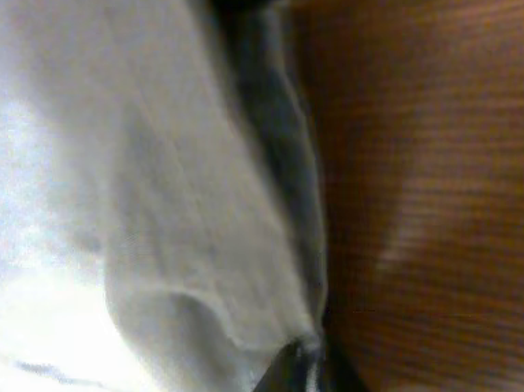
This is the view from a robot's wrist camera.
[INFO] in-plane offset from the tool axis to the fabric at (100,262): Left 56 millimeters, up 9 millimeters
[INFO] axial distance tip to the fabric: 28 millimeters
